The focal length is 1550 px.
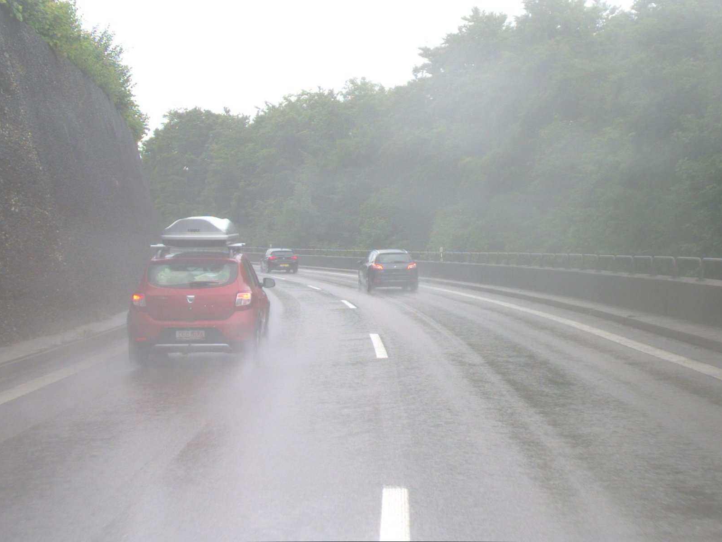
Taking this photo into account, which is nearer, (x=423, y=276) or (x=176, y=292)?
(x=176, y=292)

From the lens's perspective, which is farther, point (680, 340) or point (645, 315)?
point (645, 315)

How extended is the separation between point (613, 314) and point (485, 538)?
23.9 meters

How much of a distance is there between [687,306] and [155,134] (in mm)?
44005

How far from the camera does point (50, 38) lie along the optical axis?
34.0m

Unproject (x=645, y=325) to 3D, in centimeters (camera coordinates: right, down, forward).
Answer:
(524, 99, 2842)

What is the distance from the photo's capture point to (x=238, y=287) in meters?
18.9

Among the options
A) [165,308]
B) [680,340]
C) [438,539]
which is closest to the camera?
[438,539]

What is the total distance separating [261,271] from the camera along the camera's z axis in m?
20.3

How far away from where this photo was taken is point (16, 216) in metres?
24.7

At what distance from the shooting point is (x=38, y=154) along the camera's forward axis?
2788 cm

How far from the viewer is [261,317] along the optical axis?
18.9 meters

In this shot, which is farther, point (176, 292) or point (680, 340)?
point (680, 340)

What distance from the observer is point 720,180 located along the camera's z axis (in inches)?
1724

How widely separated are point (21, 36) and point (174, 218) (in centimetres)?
1277

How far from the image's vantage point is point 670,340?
2474 centimetres

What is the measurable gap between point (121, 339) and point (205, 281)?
122 centimetres

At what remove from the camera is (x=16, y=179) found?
83.6 ft

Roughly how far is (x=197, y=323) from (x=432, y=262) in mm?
34087

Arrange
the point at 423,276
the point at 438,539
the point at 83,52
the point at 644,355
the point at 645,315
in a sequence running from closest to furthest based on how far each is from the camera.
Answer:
the point at 438,539 < the point at 644,355 < the point at 645,315 < the point at 83,52 < the point at 423,276

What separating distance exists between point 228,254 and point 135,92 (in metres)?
33.9

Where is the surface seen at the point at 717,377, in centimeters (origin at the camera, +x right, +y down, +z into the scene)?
(416, 123, 1801)

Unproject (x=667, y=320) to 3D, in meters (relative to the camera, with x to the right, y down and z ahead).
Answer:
(5.46, 0.87, 27.54)
